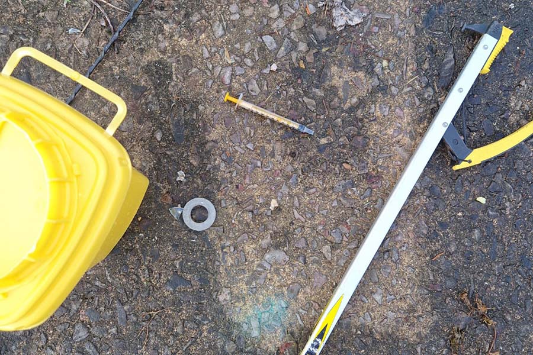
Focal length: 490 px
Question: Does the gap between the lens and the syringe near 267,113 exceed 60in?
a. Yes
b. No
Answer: b

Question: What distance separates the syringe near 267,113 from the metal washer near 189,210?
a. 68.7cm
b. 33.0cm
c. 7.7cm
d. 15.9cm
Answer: d

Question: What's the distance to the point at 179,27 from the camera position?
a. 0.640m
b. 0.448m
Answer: a

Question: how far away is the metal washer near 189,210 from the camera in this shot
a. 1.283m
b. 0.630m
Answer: b

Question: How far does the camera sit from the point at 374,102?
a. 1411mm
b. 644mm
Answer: b

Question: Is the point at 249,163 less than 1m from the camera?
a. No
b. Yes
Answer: b

